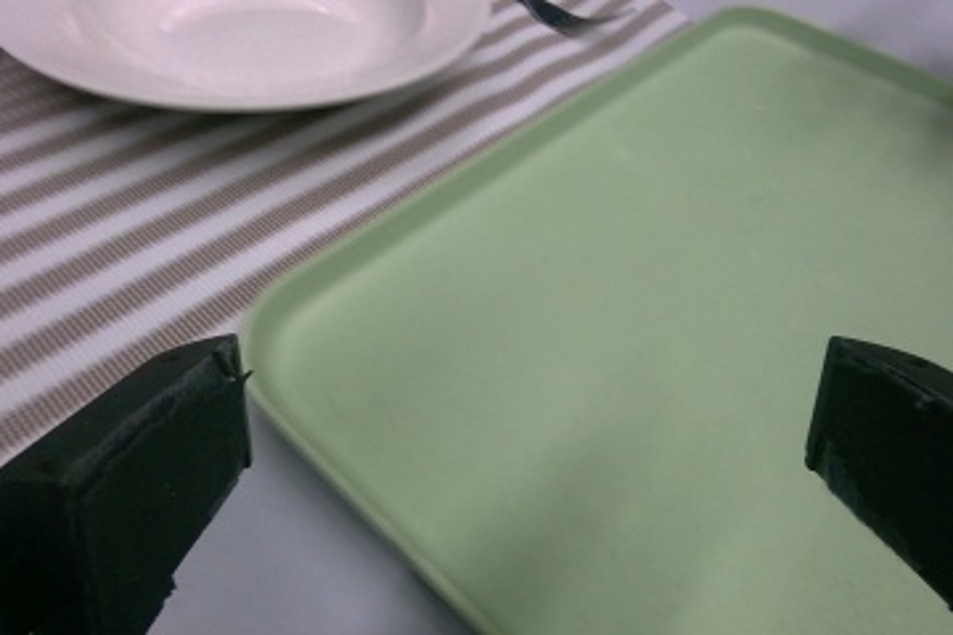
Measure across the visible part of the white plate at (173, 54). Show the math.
Real size ≈ 16.1 cm
Opposite edges: (11, 55), (461, 55)
Apparent size = 461 − 11 = 450 px
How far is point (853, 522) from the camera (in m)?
0.163
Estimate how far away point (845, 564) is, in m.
0.155
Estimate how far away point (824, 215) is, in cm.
25.0
